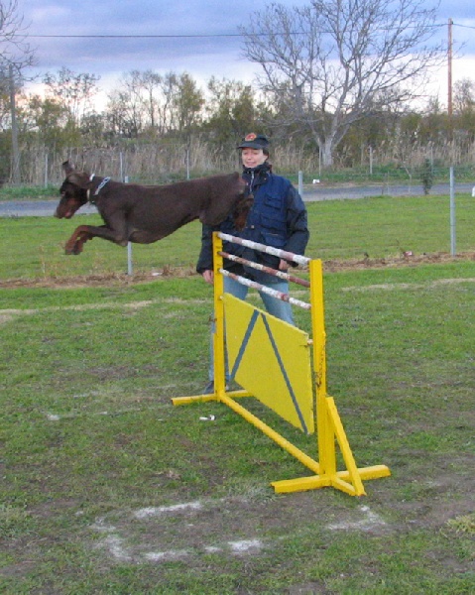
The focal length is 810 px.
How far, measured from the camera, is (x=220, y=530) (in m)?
4.17

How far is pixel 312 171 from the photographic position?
3191 centimetres

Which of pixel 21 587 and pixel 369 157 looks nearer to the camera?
pixel 21 587

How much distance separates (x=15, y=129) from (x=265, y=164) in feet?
87.2

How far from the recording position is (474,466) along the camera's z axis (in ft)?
16.3

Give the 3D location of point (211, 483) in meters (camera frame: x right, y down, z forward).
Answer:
(-0.15, 1.11, 4.82)

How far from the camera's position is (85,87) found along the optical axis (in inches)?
1411

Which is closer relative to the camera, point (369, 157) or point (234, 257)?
point (234, 257)

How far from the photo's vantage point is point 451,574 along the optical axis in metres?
3.63

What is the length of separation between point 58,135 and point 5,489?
1173 inches

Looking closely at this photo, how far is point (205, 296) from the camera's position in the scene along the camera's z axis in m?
11.1

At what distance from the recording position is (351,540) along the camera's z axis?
398 cm

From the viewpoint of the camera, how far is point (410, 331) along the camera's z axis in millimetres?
8664

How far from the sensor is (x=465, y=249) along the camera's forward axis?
50.7 feet

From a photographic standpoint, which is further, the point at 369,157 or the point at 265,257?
the point at 369,157

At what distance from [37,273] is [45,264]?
2.54 feet

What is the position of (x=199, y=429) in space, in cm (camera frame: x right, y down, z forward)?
(-27, 95, 581)

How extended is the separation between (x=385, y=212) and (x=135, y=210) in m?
18.6

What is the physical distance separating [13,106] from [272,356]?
89.7 ft

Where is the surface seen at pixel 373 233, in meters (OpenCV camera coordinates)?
(3.07, -1.44, 18.19)

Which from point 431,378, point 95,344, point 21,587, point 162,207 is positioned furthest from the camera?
point 95,344

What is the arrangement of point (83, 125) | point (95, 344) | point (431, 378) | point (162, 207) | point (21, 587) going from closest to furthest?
1. point (21, 587)
2. point (162, 207)
3. point (431, 378)
4. point (95, 344)
5. point (83, 125)

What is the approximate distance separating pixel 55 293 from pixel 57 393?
16.5 ft
